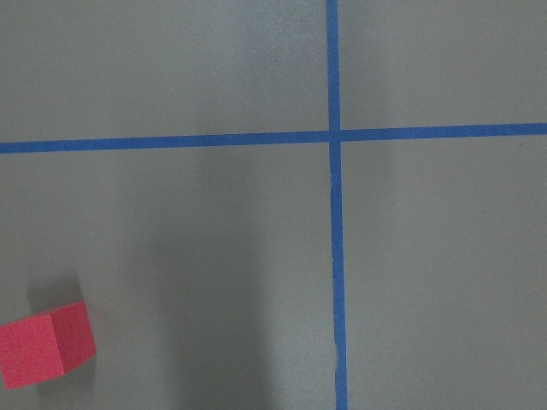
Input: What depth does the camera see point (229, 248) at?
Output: ~354 millimetres.
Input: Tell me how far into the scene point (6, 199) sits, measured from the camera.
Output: ~363 millimetres.
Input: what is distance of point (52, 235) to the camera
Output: ~361 millimetres.
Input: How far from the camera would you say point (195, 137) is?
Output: ~356 millimetres.
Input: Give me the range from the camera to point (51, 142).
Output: ~361 millimetres.
